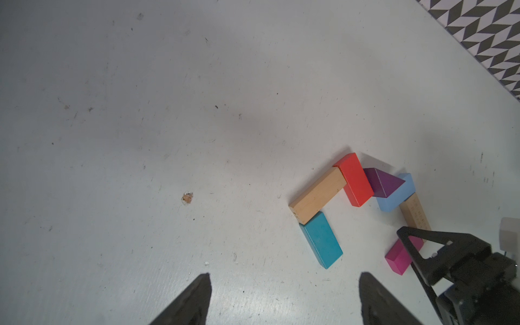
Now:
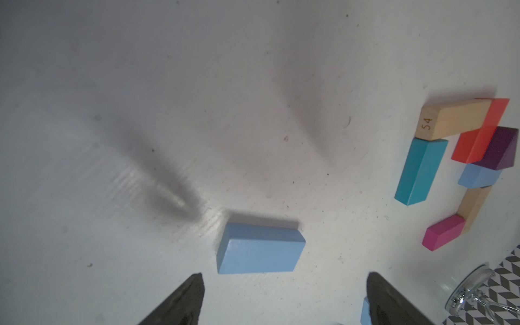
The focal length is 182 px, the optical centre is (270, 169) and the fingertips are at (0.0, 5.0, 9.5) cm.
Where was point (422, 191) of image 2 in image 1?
[333, 250]
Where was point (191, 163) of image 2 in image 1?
out of view
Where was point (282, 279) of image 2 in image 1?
out of view
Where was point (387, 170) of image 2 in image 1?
[294, 255]
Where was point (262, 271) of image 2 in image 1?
out of view
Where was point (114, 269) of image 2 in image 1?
out of view
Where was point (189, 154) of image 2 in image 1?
out of view
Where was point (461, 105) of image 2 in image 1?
[313, 188]
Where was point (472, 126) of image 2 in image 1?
[336, 189]
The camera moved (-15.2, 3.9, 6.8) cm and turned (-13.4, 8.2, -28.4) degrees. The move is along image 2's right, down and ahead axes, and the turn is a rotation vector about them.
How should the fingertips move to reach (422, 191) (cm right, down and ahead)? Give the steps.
In image 1: (333, 250)
Lens distortion: small
Without the rotation = (333, 250) rotated by (13.4, -8.2, 28.4) degrees = (271, 215)
Disparity in x = 271 - 422 = -151 px
Pixels from centre = 271 - 270 = 1 px
Depth = (focal length × move right - pixels from centre × move ahead) / disparity = (182 × (-15.2) - 1 × 6.8) / (-151) = (-2766.4 - 6.8) / (-151) = -2773.2 / (-151) = 18.4 cm
Right of the camera ≈ 15.3 cm
Down from the camera ≈ 2.0 cm
Offset = (right, down, depth) - fingertips = (15.3, 2.0, 18.4) - (0.0, 5.0, 9.5) = (15.3, -3.0, 8.9) cm
Would the fingertips close on that exact spot? no
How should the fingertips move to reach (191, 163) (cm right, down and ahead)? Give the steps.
In image 1: out of view, so can't triangulate
Estimated depth ≈ 10.4 cm
Right of the camera = (x - centre x) × depth / focal length = (191 - 270) × 10.4 / 182 = -4.5 cm
Down from the camera = (y - centre y) × depth / focal length = (163 - 169) × 10.4 / 182 = -0.3 cm
Offset = (right, down, depth) - fingertips = (-4.5, -0.3, 10.4) - (0.0, 5.0, 9.5) = (-4.5, -5.3, 0.9) cm
Would the fingertips close on that exact spot? no
